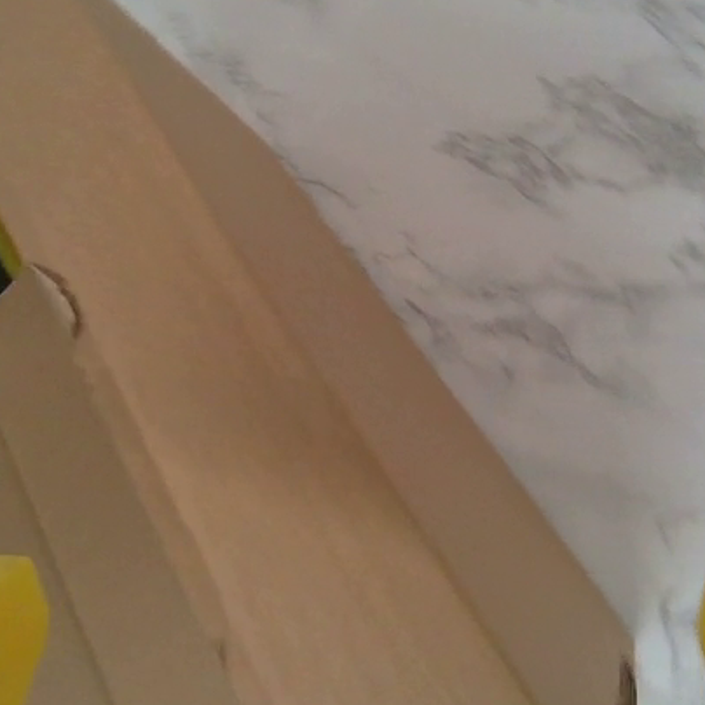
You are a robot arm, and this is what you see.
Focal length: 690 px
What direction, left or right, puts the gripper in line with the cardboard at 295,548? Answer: left
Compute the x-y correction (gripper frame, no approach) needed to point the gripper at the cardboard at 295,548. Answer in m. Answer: 0.015 to the left, then 0.025 down
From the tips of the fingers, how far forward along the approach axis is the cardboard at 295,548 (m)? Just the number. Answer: 0.036
